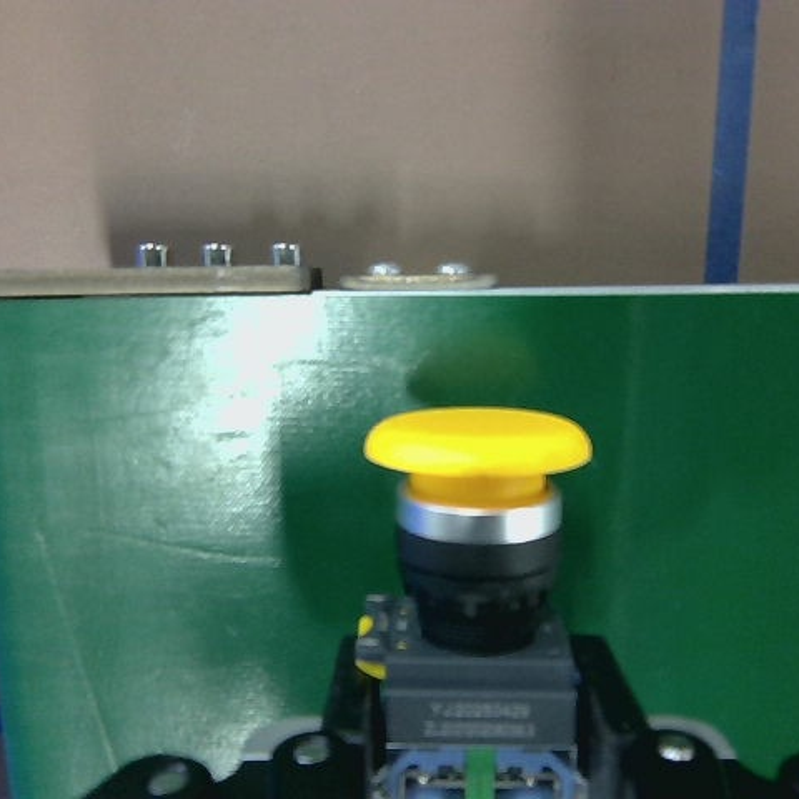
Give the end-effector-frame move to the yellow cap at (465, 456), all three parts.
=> 0.5 cm left, 5.0 cm up, 2.0 cm back.
